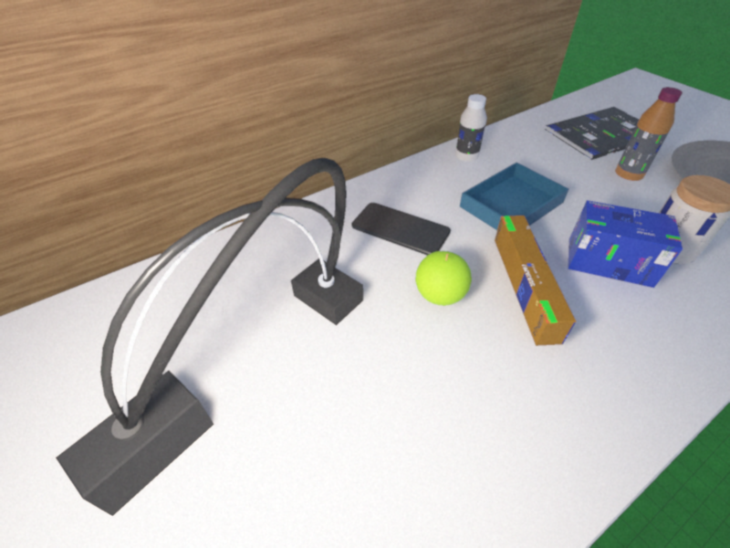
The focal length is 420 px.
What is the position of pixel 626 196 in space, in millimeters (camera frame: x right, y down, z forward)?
(459, -135, 740)

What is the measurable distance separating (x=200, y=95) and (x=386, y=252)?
0.451 meters

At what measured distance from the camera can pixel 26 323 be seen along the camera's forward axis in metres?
0.567

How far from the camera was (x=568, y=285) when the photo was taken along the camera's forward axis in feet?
1.971

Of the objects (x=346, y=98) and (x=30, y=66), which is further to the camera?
(x=346, y=98)

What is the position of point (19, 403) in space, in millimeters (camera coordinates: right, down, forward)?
(-400, 150, 489)

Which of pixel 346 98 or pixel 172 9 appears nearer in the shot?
pixel 172 9

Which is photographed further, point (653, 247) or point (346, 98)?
point (346, 98)

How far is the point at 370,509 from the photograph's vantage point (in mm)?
408

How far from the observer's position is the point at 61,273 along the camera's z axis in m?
0.815

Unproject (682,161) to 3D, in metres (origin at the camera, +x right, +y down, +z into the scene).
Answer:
(0.595, -0.212, 0.791)

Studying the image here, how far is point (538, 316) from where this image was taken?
0.518 metres

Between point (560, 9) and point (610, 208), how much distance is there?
2.807ft

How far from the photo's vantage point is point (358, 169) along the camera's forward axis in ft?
3.561

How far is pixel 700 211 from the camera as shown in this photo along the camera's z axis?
0.560m

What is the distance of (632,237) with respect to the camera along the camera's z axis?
55.4cm

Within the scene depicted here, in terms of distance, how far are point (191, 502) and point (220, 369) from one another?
5.83 inches

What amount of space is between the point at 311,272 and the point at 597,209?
410 mm

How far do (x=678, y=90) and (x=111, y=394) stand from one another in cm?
87.4

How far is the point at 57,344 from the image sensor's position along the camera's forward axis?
0.544 m

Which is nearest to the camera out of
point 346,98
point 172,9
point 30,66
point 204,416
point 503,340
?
point 204,416

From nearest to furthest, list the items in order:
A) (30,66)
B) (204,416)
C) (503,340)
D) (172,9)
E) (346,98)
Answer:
(204,416)
(503,340)
(30,66)
(172,9)
(346,98)
